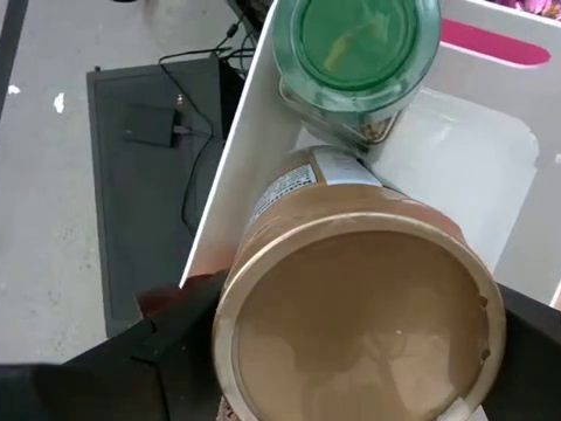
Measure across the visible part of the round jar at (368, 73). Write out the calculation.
Actual size ≈ 3.8 cm
Edge pixels: (278, 73), (426, 73)
Size in the image = 426 - 278 = 148 px
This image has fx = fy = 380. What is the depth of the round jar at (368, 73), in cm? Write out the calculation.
Distance = focal length × actual size / size in the image = 380 × 3.8 / 148 = 9.8 cm
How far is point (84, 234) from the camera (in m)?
1.158
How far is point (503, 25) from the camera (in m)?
0.128
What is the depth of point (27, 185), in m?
1.183
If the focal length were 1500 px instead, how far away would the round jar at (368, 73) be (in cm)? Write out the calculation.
Distance = focal length × actual size / size in the image = 1500 × 3.8 / 148 = 38.5 cm
